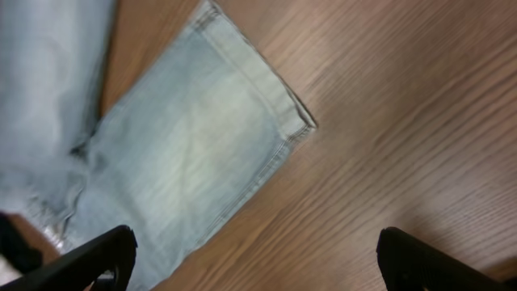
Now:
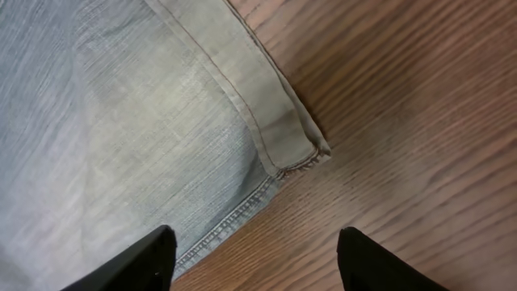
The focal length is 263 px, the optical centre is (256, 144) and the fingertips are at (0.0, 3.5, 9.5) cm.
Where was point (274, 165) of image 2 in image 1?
[285, 133]
